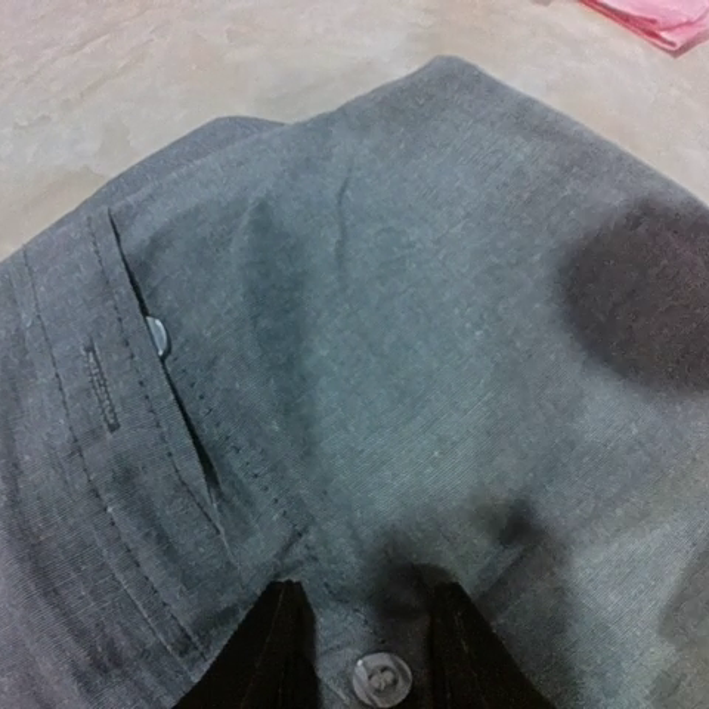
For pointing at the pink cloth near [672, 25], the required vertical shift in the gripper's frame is up.
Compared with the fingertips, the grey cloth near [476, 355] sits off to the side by 0.9 inches right.
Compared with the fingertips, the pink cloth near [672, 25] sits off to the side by 6.5 inches right.
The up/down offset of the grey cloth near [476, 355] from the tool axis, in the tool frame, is 1.6 inches up.
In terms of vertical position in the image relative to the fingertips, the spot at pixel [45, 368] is further up.
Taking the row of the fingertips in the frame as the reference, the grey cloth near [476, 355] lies above it.
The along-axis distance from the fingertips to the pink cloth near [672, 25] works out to 7.5 inches.
